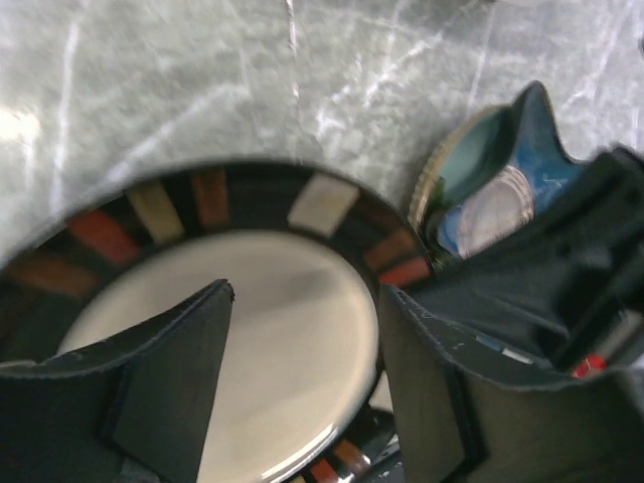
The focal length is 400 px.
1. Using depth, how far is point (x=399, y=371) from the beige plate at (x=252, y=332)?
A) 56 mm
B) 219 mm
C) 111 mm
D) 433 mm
C
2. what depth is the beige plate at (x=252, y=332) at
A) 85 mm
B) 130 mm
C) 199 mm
C
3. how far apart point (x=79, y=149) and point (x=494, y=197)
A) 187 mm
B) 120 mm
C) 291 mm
C
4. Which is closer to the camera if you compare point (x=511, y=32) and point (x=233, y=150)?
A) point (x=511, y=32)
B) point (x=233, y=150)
B
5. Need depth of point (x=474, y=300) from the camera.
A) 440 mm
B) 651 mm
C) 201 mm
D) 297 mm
C
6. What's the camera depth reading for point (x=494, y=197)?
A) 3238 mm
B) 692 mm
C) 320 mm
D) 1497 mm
C
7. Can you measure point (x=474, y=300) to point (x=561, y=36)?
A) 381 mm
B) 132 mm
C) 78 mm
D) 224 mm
A
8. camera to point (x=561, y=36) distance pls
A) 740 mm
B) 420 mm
B
